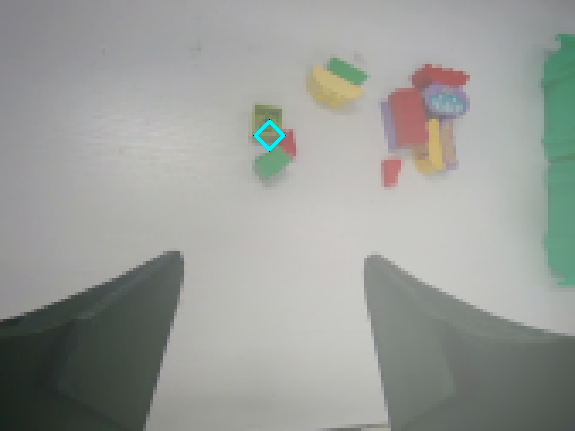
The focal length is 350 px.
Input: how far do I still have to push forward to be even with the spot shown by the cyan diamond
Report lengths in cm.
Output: 22.0 cm
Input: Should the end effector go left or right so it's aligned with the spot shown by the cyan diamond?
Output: left
